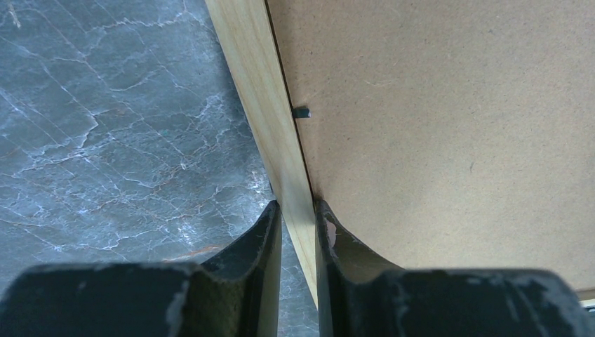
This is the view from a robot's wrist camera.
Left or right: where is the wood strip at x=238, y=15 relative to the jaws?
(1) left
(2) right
1
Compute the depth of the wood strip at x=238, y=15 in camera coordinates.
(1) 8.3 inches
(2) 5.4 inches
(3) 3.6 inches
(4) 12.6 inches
3
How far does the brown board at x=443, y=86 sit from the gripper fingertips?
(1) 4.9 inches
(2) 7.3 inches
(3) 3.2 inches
3
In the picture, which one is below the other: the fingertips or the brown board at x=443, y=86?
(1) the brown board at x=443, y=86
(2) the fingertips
2
